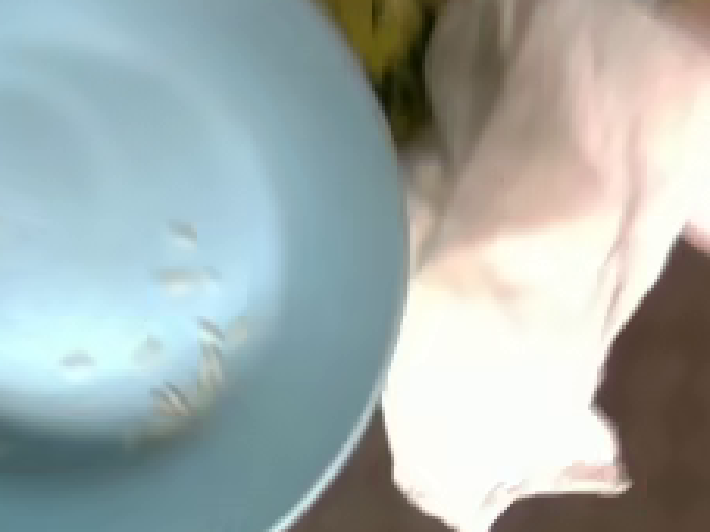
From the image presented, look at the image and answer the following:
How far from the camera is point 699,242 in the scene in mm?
247

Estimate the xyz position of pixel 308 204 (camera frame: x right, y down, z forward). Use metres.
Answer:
(-0.009, -0.011, 0.195)

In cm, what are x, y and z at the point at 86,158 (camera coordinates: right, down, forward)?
(-5.4, -2.1, 20.2)

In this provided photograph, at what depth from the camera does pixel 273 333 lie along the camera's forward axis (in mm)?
206

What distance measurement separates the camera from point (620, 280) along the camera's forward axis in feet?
0.76

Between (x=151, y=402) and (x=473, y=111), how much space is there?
0.282 ft

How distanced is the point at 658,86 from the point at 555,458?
81 mm

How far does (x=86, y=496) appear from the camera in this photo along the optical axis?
0.643 ft

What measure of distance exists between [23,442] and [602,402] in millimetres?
131

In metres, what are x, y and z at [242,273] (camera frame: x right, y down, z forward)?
(-0.024, 0.002, 0.210)

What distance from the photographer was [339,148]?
17.9 cm

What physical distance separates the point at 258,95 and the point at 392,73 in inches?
1.16

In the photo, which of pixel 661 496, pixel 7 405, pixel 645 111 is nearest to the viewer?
pixel 7 405

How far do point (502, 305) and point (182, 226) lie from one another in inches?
2.62

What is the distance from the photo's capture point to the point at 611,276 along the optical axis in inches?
9.06

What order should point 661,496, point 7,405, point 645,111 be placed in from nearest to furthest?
point 7,405
point 645,111
point 661,496

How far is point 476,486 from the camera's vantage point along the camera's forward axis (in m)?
0.22

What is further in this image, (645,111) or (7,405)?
(645,111)

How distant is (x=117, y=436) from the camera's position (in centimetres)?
20.3

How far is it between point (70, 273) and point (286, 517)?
0.07m

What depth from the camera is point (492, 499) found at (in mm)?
220

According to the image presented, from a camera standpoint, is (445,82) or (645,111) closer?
(445,82)

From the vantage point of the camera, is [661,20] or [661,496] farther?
[661,496]
